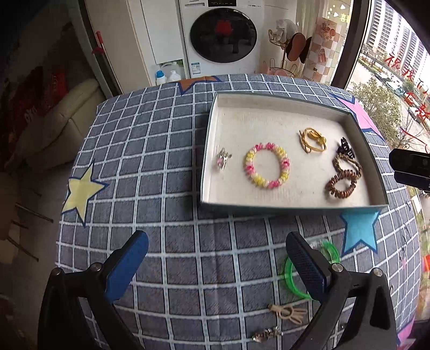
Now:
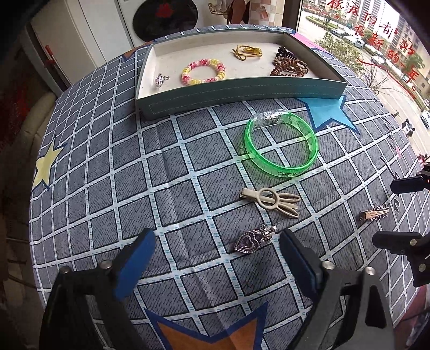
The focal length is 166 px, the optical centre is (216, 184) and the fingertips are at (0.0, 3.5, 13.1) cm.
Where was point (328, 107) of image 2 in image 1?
[363, 225]
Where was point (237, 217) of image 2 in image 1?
[261, 319]
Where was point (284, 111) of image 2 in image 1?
[326, 238]
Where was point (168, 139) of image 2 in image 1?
[224, 244]
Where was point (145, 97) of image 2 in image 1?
[211, 203]
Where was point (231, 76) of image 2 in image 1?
[293, 184]
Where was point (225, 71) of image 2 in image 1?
[288, 171]
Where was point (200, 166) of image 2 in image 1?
[246, 278]
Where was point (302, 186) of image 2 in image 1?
[312, 303]
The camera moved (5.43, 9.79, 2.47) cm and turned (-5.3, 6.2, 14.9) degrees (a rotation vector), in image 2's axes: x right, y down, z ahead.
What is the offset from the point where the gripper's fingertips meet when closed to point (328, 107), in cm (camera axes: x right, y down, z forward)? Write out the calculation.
In image 1: (363, 225)
Lens distortion: too large to triangulate
Estimated depth ≈ 17.8 cm
Right of the camera ≈ 15.9 cm
Down from the camera ≈ -10.9 cm
From the fingertips = (right, down, depth) − fingertips = (15.9, -10.9, 17.8) − (0.0, 3.5, 13.1) = (15.9, -14.4, 4.7) cm
Would the fingertips close on that exact spot? no
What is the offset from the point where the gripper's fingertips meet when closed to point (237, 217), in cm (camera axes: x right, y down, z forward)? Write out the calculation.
In image 1: (261, 319)
Lens distortion: too large to triangulate
Estimated depth ≈ 13.3 cm
Right of the camera = (x − centre x) × depth ÷ focal length = (237 − 216) × 13.3 ÷ 166 = 1.7 cm
Down from the camera = (y − centre y) × depth ÷ focal length = (217 − 184) × 13.3 ÷ 166 = 2.6 cm
From the fingertips = (right, down, depth) − fingertips = (1.7, 2.6, 13.3) − (0.0, 3.5, 13.1) = (1.7, -0.9, 0.2) cm
Would the fingertips close on that exact spot? yes
